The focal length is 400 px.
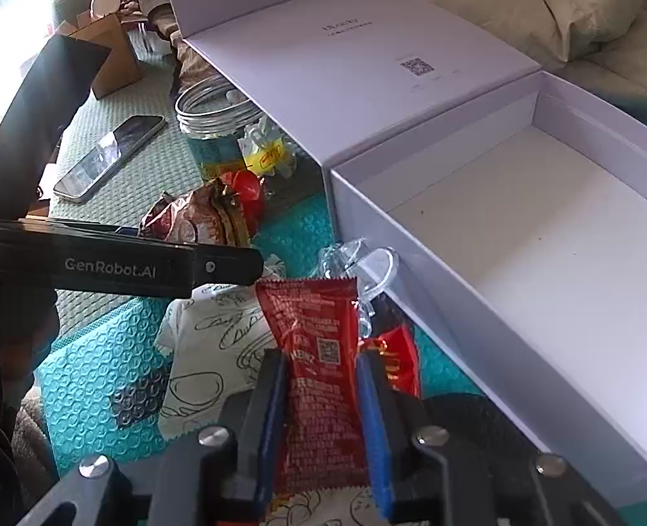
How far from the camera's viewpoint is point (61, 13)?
814 millimetres

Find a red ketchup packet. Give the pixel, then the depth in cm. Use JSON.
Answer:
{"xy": [318, 366], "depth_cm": 12.0}

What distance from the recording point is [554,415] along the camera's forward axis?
135mm

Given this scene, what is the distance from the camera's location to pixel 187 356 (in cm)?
17.0

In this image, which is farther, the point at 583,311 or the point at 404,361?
the point at 583,311

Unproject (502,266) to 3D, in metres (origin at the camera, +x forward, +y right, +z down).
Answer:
(0.222, 0.108, 0.002)

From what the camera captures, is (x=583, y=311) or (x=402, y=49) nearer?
(x=583, y=311)

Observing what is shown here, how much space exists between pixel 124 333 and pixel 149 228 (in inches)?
2.71

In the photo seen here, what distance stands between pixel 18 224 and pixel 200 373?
0.325ft

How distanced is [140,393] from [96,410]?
0.107 ft

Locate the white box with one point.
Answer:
(634, 439)

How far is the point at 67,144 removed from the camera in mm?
446

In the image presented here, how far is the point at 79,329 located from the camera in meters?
0.240

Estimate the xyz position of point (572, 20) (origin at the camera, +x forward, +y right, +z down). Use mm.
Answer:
(265, 236, -227)

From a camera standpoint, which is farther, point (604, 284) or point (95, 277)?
point (604, 284)

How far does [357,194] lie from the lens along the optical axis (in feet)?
0.631

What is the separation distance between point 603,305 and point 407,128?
0.160 m

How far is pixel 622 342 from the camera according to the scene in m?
0.176

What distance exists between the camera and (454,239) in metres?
0.239
